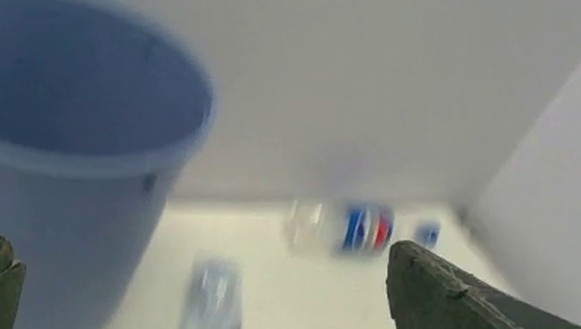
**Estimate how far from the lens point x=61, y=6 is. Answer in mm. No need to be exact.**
537 mm

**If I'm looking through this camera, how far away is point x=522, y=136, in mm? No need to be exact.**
994 mm

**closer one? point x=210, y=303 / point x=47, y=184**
Point x=47, y=184

